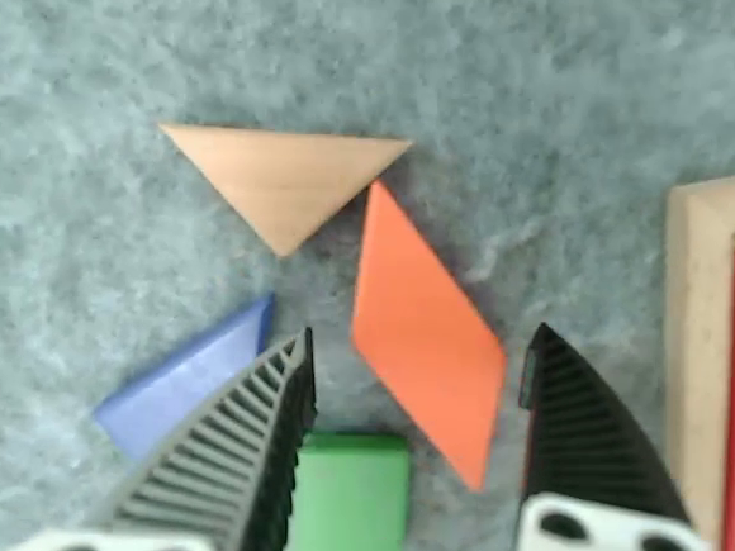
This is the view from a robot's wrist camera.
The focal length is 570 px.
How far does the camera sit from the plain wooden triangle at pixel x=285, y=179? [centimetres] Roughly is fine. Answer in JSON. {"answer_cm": 11}
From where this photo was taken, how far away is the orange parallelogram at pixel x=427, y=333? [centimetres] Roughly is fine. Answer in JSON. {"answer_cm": 11}
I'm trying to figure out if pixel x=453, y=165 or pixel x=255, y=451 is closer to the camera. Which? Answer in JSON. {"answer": "pixel x=255, y=451"}
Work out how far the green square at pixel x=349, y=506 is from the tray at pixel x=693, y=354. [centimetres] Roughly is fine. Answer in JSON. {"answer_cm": 8}
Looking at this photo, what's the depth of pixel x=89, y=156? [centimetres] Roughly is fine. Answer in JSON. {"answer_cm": 11}
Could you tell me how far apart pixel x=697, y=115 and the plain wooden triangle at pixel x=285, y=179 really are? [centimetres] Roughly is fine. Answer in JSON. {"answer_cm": 8}
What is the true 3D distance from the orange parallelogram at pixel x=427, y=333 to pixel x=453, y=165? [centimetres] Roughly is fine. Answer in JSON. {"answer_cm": 3}
